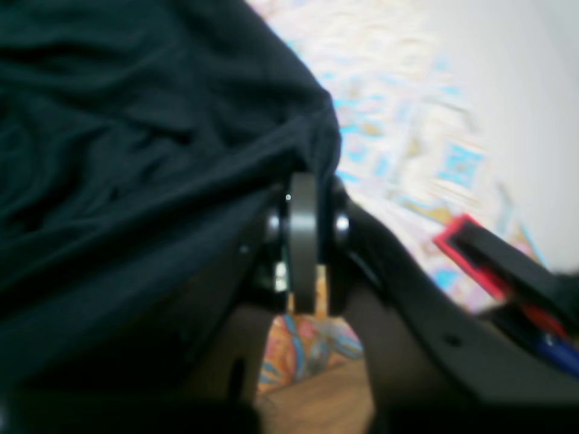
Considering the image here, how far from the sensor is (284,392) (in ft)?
0.693

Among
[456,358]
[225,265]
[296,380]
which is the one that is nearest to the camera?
[456,358]

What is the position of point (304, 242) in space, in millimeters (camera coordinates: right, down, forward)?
(4, 7, 93)

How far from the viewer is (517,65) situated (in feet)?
0.755

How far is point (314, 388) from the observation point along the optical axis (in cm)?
21.0

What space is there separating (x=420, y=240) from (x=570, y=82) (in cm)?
16.6

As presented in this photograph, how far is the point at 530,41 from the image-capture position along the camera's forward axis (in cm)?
23.2

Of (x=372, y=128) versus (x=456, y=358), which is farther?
(x=372, y=128)

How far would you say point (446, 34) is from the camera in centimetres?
23.8

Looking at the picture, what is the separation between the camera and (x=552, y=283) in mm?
165

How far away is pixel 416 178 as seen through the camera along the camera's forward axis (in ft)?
0.709

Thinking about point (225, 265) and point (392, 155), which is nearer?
point (225, 265)

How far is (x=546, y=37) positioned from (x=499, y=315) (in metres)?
0.208

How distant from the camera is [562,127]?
0.721ft

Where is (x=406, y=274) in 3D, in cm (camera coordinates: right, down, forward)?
(2.6, 1.3, 7.2)

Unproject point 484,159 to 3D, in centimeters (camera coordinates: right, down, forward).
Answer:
(13.2, -3.9, 21.5)

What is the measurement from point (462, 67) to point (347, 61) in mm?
85

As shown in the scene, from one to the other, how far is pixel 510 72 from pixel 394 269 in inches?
9.42

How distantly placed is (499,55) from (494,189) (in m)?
0.106

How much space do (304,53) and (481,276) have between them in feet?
0.654

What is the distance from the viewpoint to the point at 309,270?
95 millimetres

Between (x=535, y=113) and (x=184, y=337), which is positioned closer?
(x=184, y=337)

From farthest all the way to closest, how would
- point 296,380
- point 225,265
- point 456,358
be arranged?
point 296,380
point 225,265
point 456,358
